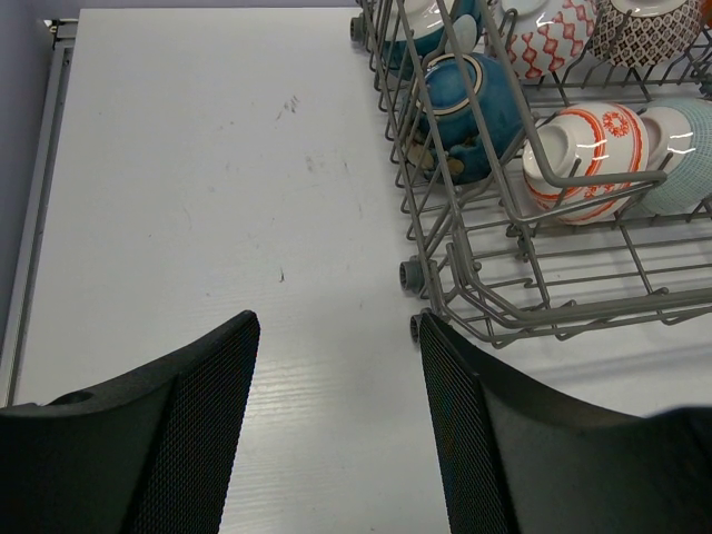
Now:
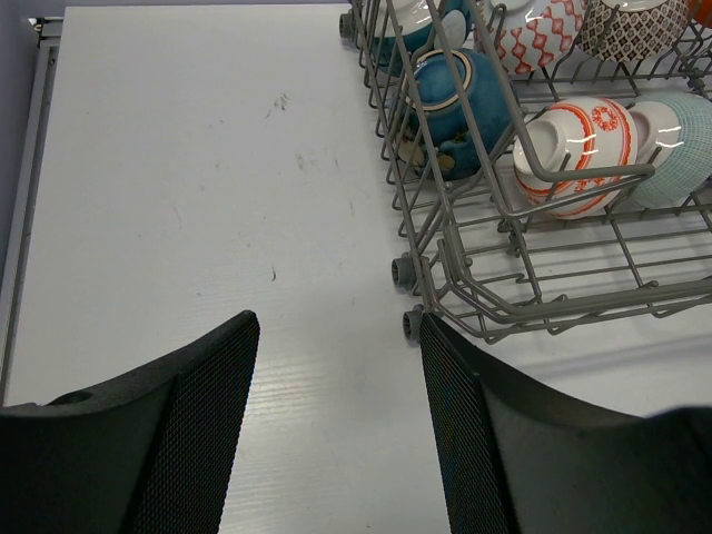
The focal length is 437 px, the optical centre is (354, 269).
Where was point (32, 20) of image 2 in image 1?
[48, 22]
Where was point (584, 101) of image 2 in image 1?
[595, 107]
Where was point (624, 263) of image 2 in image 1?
[634, 269]
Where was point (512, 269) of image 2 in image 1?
[520, 274]
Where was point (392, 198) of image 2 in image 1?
[400, 201]
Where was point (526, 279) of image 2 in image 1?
[534, 284]
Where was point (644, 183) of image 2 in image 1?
[655, 189]
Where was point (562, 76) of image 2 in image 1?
[572, 81]
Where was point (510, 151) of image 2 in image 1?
[519, 156]
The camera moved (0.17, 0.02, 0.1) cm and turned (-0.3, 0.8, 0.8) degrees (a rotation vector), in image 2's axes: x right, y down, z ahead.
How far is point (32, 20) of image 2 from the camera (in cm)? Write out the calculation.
Match in image 1: (48, 22)
Lens distortion: small
With the camera's turn undone = (48, 22) rotated by (0.3, -0.8, -0.8) degrees = (34, 21)
Disparity in x = 34 − 32 = 2 px, too small to triangulate
Depth ≈ 53.7 cm
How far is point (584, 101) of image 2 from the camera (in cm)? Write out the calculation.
Match in image 1: (595, 107)
Lens distortion: small
With the camera's turn undone = (595, 107) rotated by (0.3, -0.8, -0.8) degrees = (585, 102)
Disparity in x = 585 − 584 = 1 px, too small to triangulate
Depth ≈ 37.6 cm
